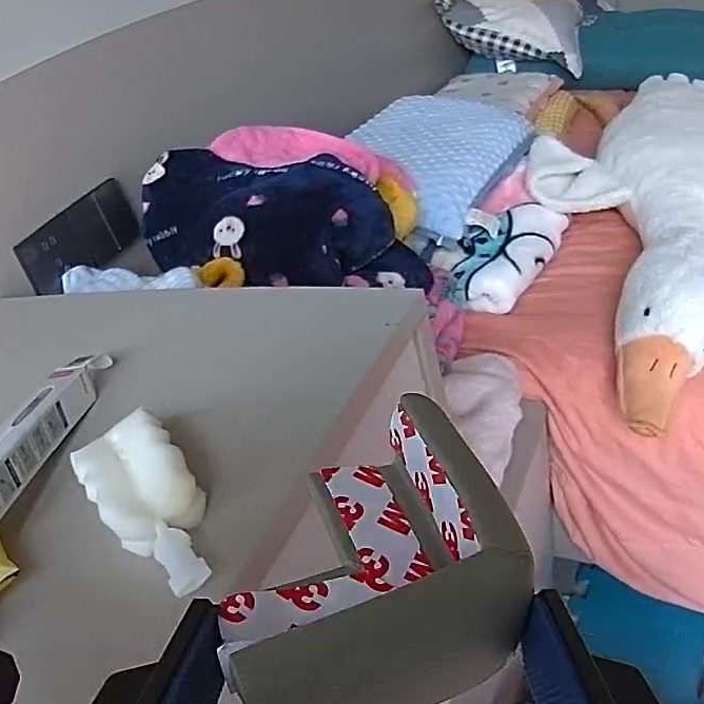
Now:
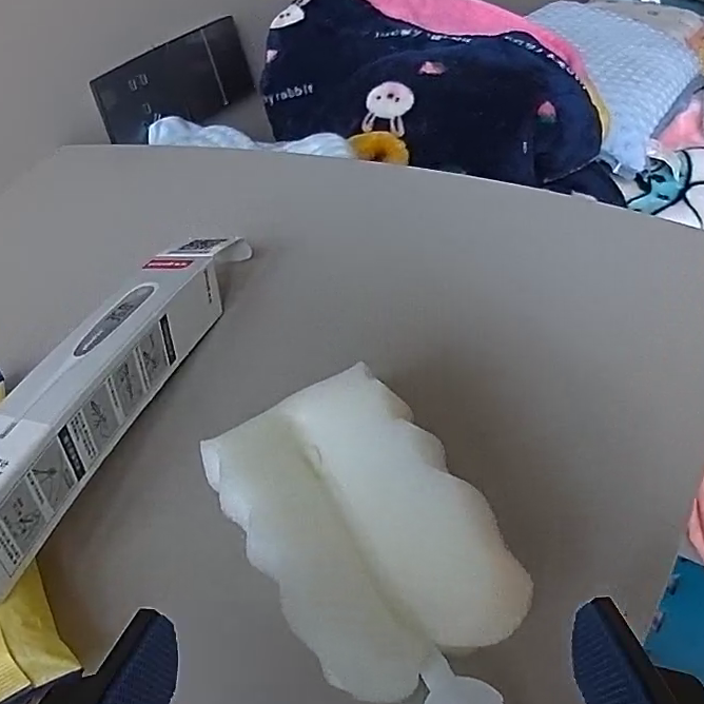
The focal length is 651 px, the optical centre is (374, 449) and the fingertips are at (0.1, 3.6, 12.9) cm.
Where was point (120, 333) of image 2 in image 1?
[34, 413]
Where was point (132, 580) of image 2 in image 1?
[50, 541]
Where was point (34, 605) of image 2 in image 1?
out of view
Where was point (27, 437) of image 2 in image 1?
out of view
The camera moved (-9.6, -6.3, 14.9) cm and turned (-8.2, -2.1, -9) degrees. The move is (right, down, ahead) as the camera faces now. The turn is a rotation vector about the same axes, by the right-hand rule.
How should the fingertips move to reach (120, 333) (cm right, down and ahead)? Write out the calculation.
Match in image 1: (34, 413)
Lens distortion: too large to triangulate
Estimated depth ≈ 18.8 cm
Right of the camera ≈ -7.9 cm
Down from the camera ≈ -3.6 cm
Offset = (right, down, depth) - fingertips = (-7.9, -3.6, 18.8) - (0.1, 3.6, 12.9) = (-8.0, -7.2, 5.9) cm
Between the fingers? no
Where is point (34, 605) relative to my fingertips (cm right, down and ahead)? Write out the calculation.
Match in image 1: out of view, so can't triangulate
Estimated depth ≈ 15.2 cm
Right of the camera ≈ -9.0 cm
Down from the camera ≈ 4.2 cm
Offset = (right, down, depth) - fingertips = (-9.0, 4.2, 15.2) - (0.1, 3.6, 12.9) = (-9.1, 0.6, 2.3) cm
Between the fingers? no
